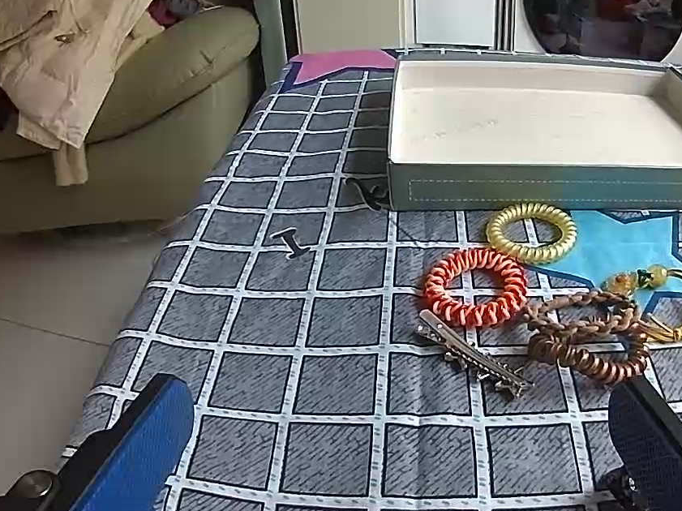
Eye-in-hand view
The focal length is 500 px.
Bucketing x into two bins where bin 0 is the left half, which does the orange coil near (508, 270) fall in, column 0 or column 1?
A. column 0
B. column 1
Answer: B
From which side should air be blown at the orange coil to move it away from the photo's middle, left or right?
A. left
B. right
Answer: A
